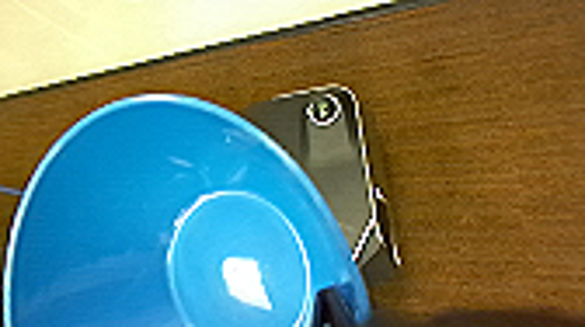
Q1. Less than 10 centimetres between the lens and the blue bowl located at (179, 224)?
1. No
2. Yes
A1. 1.

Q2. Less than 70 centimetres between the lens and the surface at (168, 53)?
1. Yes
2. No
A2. 2.

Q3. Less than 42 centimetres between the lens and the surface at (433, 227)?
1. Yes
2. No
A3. 2.

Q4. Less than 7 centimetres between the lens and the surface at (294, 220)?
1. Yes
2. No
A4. 2.

